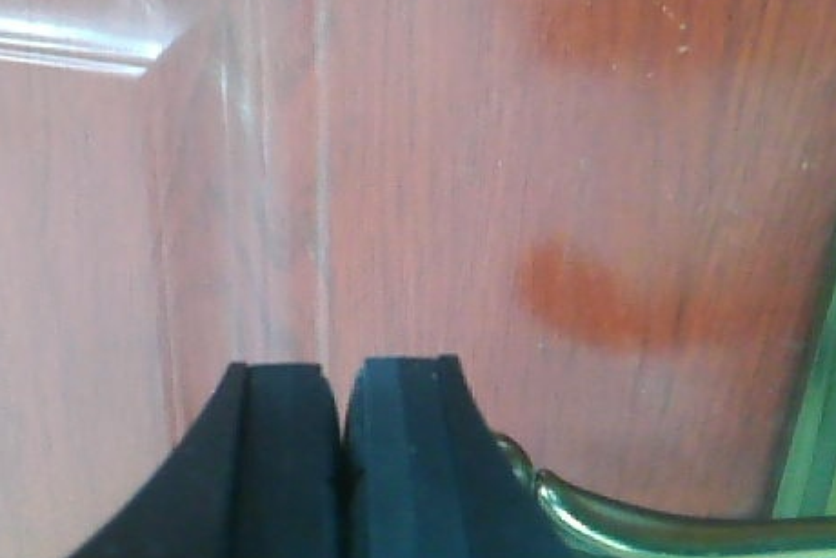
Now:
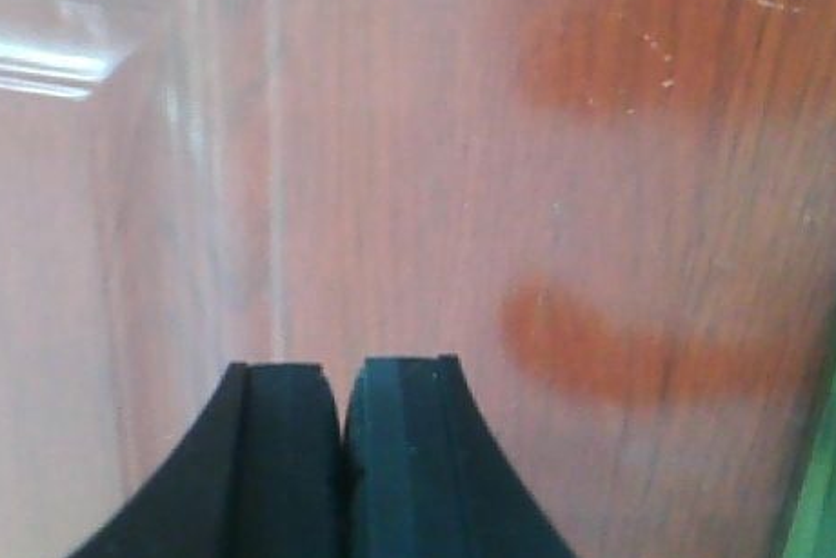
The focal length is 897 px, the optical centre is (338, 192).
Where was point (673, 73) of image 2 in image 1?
[687, 40]
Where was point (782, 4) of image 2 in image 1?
out of view
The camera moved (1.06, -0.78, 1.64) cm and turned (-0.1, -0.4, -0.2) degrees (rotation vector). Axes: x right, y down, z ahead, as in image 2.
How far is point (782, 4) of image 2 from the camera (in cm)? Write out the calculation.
Same point in image 1: out of view, so can't triangulate
Depth by eye ≈ 14.5 cm
